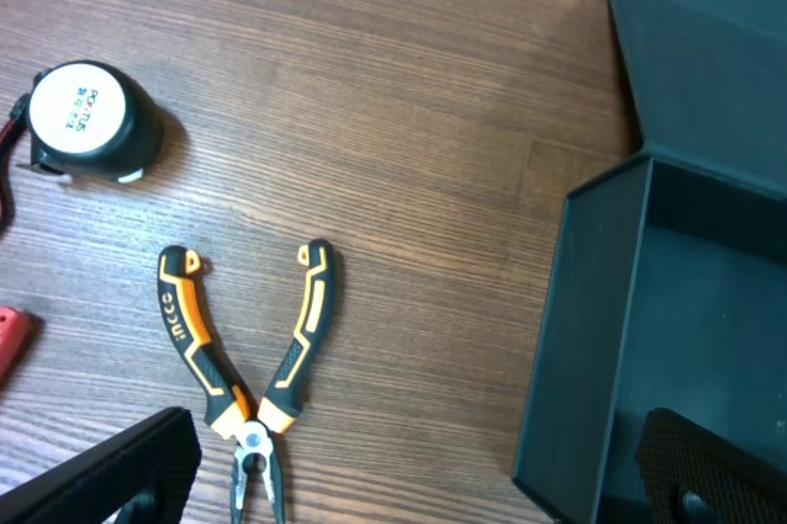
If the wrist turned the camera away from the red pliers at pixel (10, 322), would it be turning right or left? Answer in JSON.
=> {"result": "right"}
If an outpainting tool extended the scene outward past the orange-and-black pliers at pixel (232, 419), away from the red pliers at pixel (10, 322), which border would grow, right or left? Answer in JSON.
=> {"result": "right"}
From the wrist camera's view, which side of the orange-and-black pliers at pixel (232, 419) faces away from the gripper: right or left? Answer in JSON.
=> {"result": "left"}
